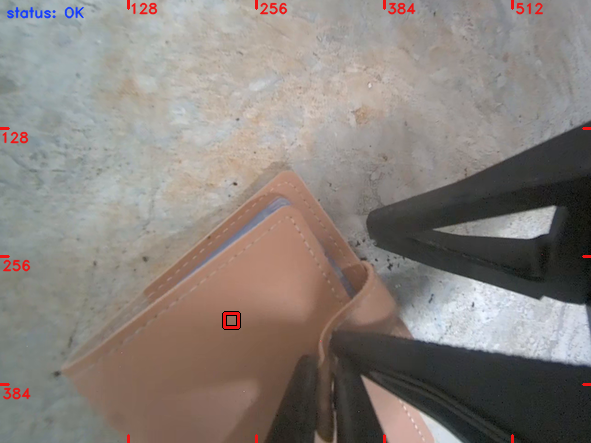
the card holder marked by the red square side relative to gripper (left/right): left
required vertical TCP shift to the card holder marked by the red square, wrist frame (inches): up by 0.3
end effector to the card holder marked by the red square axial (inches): 0.4
